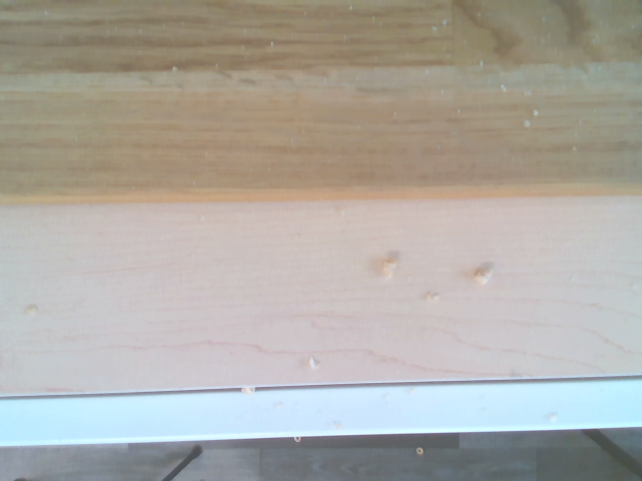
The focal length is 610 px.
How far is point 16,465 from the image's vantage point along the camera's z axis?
577 millimetres
